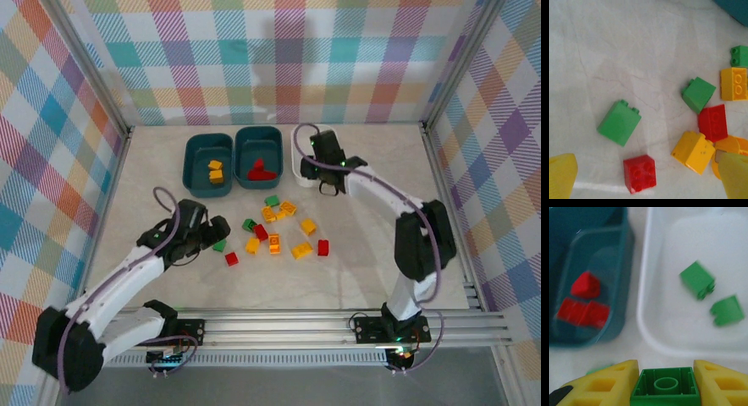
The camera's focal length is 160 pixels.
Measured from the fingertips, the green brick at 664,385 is 12 millimetres away.
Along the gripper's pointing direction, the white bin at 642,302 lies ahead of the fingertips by 105 millimetres.
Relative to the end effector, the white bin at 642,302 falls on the left.
